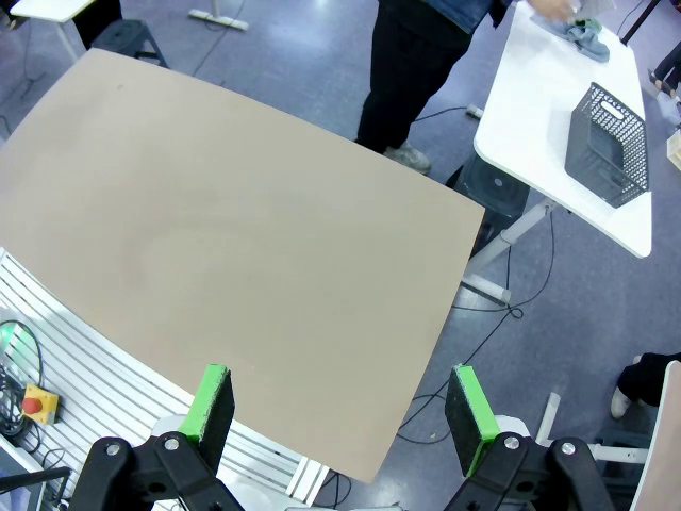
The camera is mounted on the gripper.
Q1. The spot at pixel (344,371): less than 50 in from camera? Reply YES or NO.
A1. YES

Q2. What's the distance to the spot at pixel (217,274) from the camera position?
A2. 68.0 cm

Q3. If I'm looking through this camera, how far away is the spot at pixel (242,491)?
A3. 64.3 cm

